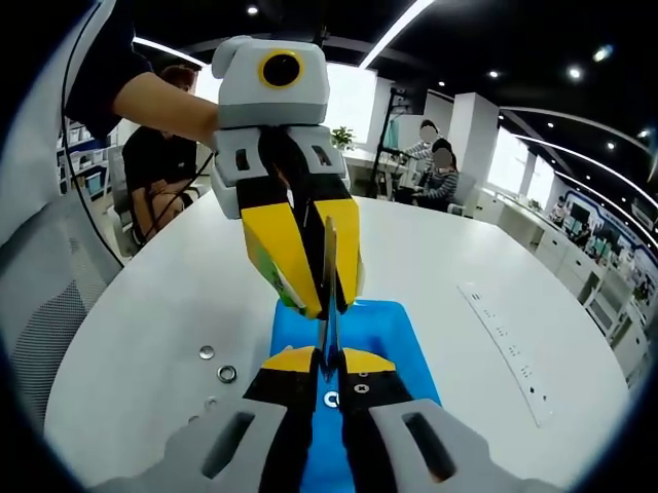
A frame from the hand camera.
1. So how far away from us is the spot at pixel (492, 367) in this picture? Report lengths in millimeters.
187 millimeters
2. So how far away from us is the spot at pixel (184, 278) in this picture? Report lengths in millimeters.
249 millimeters
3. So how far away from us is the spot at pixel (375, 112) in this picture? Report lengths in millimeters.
3582 millimeters
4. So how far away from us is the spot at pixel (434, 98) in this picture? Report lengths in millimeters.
3281 millimeters
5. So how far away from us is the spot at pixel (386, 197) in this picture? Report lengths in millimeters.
2198 millimeters
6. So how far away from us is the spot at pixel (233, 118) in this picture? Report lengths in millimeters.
114 millimeters
